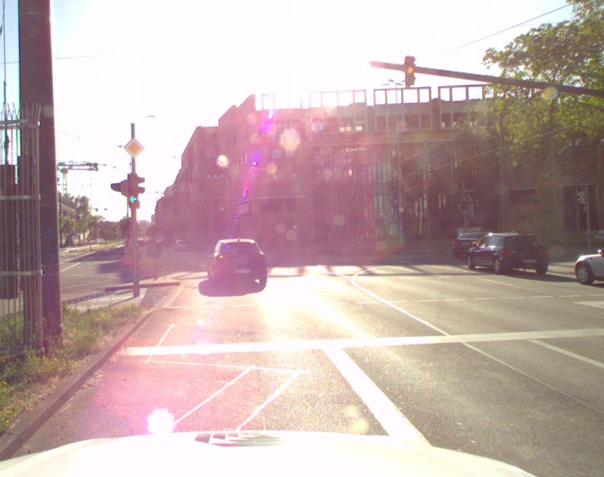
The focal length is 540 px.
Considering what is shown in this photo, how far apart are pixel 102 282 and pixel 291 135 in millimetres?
53061

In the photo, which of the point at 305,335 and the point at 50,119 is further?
the point at 305,335

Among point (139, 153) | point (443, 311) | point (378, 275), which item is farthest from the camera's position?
point (378, 275)

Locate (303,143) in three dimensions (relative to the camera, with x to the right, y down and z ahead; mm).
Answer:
(-173, -12383, 70924)

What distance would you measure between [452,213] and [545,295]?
5808cm

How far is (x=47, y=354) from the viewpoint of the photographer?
6.13m

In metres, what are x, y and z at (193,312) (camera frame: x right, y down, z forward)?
(-2.14, 1.43, 10.32)

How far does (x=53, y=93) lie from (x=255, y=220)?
6391 cm

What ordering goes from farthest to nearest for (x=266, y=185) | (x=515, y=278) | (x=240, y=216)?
(x=240, y=216), (x=266, y=185), (x=515, y=278)

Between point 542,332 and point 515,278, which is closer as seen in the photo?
point 542,332

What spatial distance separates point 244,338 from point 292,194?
2492 inches

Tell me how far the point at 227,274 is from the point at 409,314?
7111mm

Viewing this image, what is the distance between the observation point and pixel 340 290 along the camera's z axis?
14532 mm

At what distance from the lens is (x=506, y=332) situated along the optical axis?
8494mm

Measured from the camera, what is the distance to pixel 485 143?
5140cm

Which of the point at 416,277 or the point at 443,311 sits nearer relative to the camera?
the point at 443,311

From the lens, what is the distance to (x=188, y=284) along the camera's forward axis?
1674 cm

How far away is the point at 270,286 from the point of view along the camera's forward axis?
16.0 m

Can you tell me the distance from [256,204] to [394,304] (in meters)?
61.0

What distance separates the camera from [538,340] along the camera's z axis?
7911mm

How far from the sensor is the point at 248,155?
72829 millimetres

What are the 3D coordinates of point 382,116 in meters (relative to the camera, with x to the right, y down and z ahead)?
(10.75, -16.76, 76.51)

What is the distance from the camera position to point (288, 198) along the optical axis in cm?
7206
